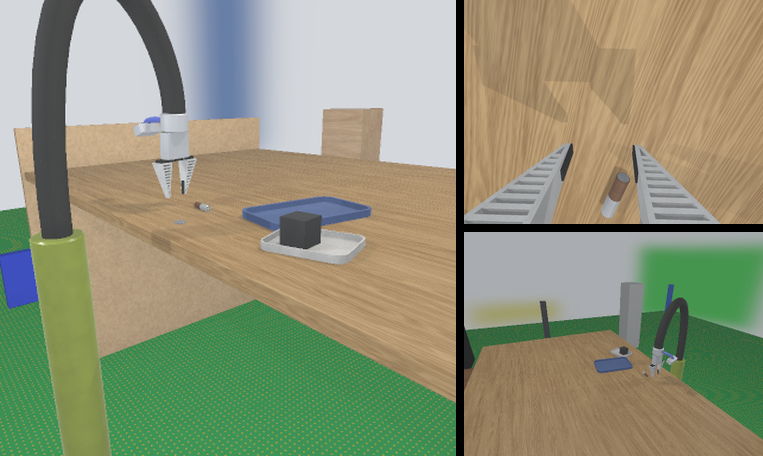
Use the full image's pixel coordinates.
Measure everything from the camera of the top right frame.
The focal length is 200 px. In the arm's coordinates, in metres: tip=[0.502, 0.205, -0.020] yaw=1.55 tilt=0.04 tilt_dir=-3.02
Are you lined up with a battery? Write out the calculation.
Battery: at (615, 194)
Spot straight below the gripper: (605, 133)
Gap right in the image ~ 0.012 m
Gap up in the image ~ -0.061 m
Image right, in the arm's axes = (cos(yaw), sin(yaw)) = (cos(1.55), sin(1.55)) = (0.021, 1.000)
Image up, in the arm's axes = (-sin(yaw), cos(yaw)) = (-1.000, 0.021)
Move = gap right * image right + gap up * image up = 0.012 * (0.021, 1.000) + (-0.061) * (-1.000, 0.021) = (0.061, 0.011) m
New position = tip + move = (0.502, 0.205) + (0.061, 0.011) = (0.563, 0.216) m
Length of the move = sqrt(0.061**2 + 0.011**2) = 0.062 m
Lined up (within 0.02 m)? 0.062 >= 0.02, so no
